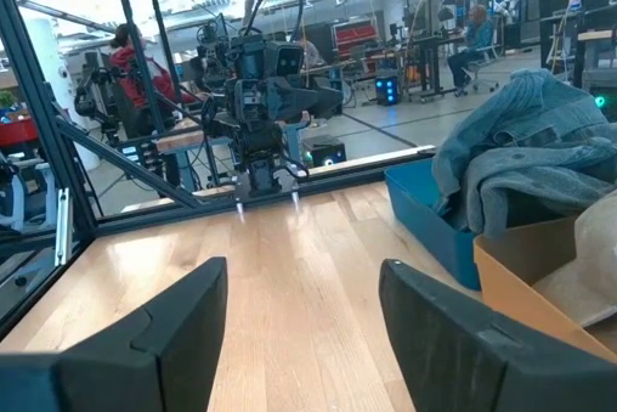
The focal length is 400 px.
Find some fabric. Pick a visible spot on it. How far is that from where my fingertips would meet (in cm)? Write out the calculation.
Where the fingertips would meet: pixel (308, 286), depth ≈ 10.9 cm
Fabric: pixel (536, 152), depth ≈ 33.0 cm
Forward = object depth − fingertip depth = 33.0 − 10.9 = 22.1 cm
Right of the fingertips ≈ 21.4 cm
Down from the fingertips ≈ -7.4 cm
Distance = √(forward² + right² + down²) = √(22.1² + 21.4² + (-7.4)²) = 31.6 cm
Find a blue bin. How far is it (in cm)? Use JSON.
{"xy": [431, 225], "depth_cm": 43.7}
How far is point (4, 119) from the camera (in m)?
3.652
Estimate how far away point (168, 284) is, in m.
0.539
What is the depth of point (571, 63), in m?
3.471
